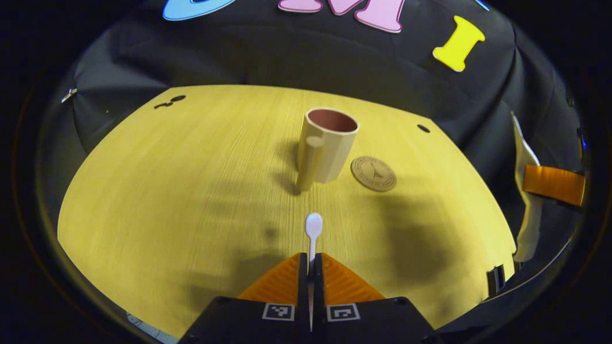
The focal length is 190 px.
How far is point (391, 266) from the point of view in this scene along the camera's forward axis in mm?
193

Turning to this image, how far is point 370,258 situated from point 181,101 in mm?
629

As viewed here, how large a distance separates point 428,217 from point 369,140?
231 millimetres

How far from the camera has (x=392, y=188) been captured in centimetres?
29.8

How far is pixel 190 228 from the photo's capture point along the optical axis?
0.189 meters

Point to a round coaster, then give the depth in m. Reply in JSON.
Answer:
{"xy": [373, 173], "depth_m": 0.317}

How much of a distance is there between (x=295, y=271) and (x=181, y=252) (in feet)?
0.517

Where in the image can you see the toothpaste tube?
(530, 199)

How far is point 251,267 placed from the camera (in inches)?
6.80

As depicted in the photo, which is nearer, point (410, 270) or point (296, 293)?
point (296, 293)

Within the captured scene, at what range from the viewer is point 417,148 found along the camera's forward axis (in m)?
0.417

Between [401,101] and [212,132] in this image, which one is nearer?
[212,132]

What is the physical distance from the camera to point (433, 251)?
21.0 cm

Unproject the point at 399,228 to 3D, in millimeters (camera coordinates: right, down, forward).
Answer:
(139, 96, 238)

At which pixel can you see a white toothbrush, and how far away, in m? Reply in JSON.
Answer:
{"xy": [313, 230], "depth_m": 0.139}

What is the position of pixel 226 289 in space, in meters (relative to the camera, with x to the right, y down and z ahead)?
(-0.088, 0.142, 0.147)

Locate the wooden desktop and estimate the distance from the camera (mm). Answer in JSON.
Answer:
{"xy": [175, 194], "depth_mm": 218}

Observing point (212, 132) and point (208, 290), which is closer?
point (208, 290)

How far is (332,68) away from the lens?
0.488m

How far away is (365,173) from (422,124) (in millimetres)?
455

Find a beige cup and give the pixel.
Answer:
(327, 144)

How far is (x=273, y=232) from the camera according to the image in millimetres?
211
